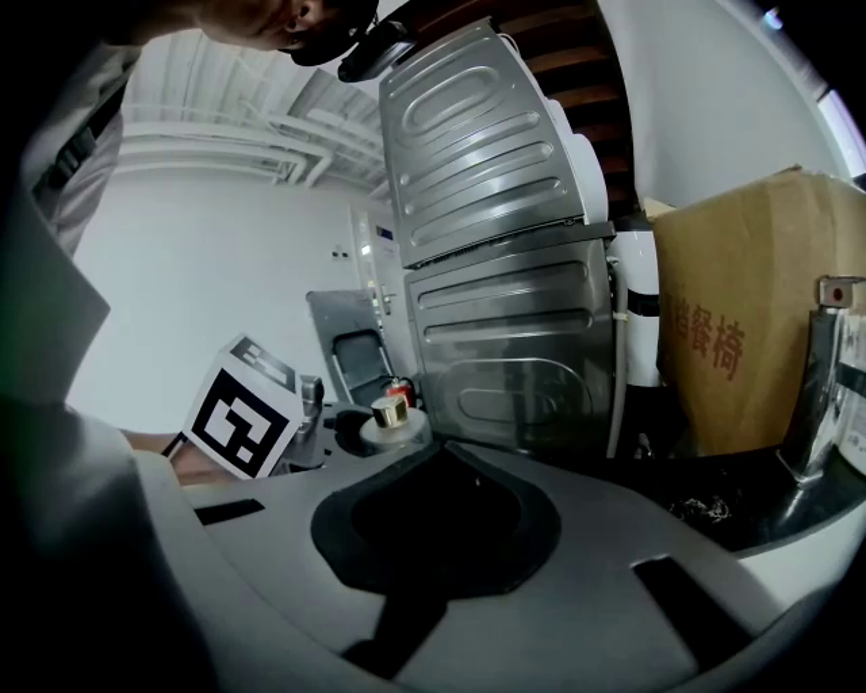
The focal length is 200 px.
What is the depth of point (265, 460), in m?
0.088
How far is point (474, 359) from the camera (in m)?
0.502
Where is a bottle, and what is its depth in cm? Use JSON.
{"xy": [394, 412], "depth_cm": 16.7}
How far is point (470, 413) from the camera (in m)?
0.545
